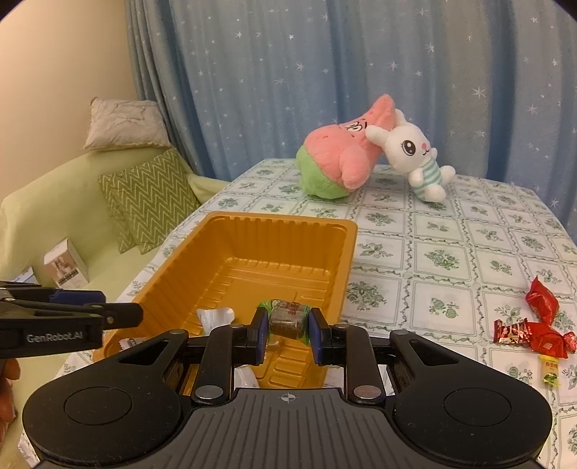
Prompt: ok so the point at x=222, y=85 and the point at x=360, y=227, which one is further away from the camera in this shot
Answer in a sentence.
Response: Of the point at x=222, y=85 and the point at x=360, y=227, the one with the larger depth is the point at x=222, y=85.

Prompt: Can you tell how far the green-wrapped candy is from the camera? Use m. Answer in a sentence.
Response: The estimated depth of the green-wrapped candy from the camera is 0.133 meters.

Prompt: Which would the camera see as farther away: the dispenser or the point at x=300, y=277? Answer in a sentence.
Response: I'd need a view that shows the dispenser, and this one doesn't.

Prompt: Please tell me the depth of the point at x=75, y=226 as seen from the camera. Use m. Answer in a sentence.
Response: Seen from the camera, the point at x=75, y=226 lies at a depth of 0.927 meters.

Prompt: Give a pixel on the orange tray, and its distance along the optical axis in m.
Response: x=346, y=253, 0.287 meters

